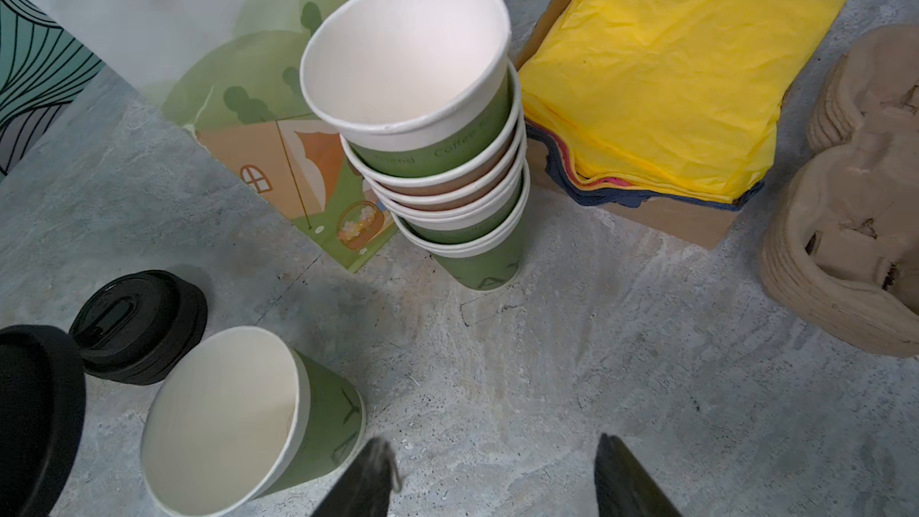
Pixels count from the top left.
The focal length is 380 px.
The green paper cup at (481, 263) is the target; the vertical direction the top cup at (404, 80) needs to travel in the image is down.
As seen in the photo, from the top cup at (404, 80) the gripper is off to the right.
